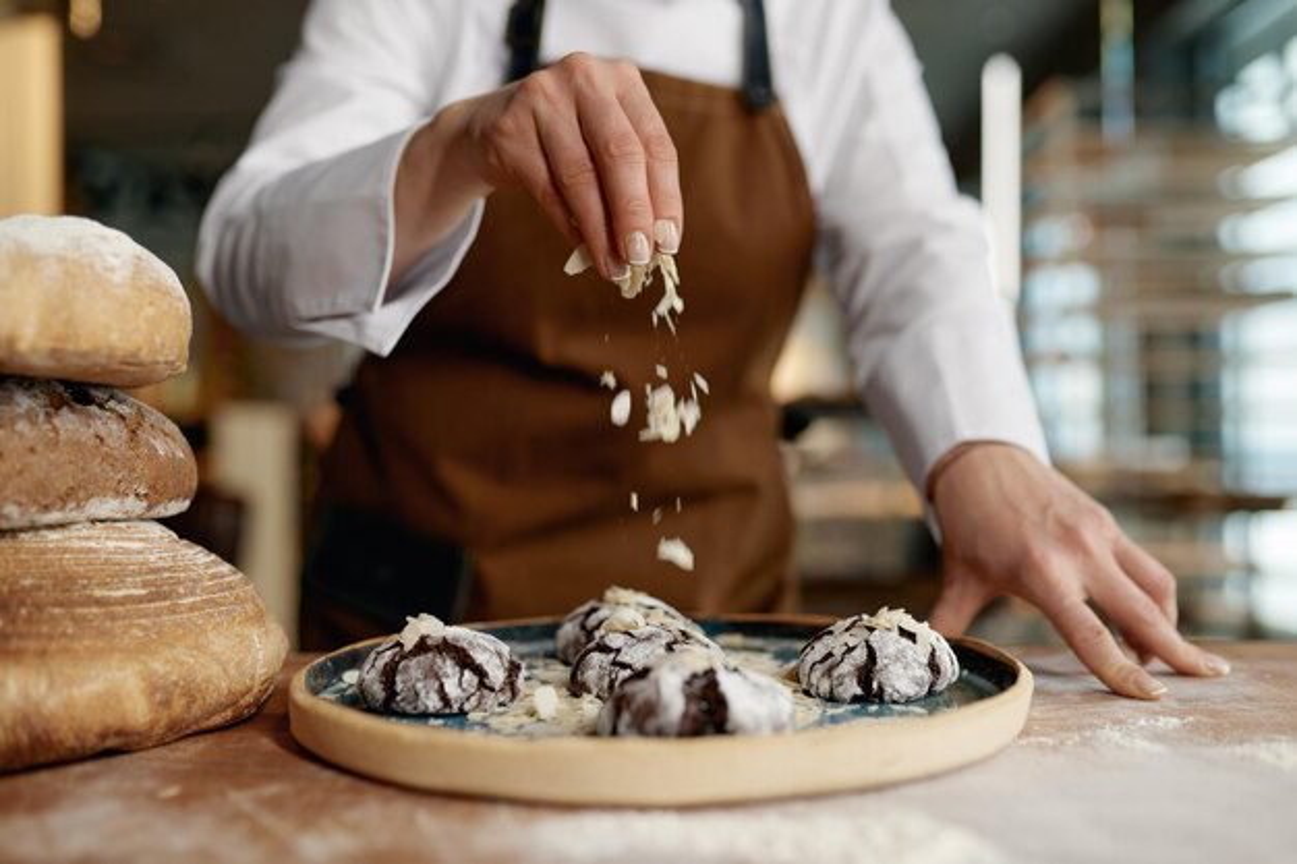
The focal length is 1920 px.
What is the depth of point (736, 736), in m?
0.653
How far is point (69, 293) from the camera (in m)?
0.697
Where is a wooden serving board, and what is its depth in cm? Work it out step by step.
Location: (661, 765)
Edge pixels: (295, 734), (1022, 722)
Size in the image = sqrt((1022 - 295)^2 + (734 - 722)^2) = 727 px
Real size: about 25.3 cm
Depth = focal length * real size / size in the image = 1920 * 25.3 / 727 = 66.8 cm
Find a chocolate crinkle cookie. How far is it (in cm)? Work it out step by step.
Location: (697, 701)
Edge pixels: (603, 703), (792, 699)
Size in the image = sqrt((792 - 603)^2 + (703 - 699)^2) = 189 px
Real size: about 6.6 cm
Depth = focal length * real size / size in the image = 1920 * 6.6 / 189 = 67.0 cm
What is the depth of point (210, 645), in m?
0.734
